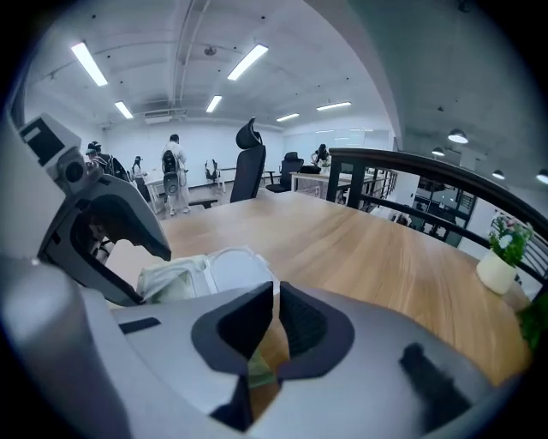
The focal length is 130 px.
Question: What is the true 3D distance from point (339, 121) to point (304, 185)?
Answer: 398 cm

Question: Work out how far point (204, 151) is from the camera's viewpoint.
Answer: 430 cm

Question: Range to point (378, 119)?
Answer: 303 cm

Question: Need depth of point (342, 254) from the camera.
Answer: 25 cm

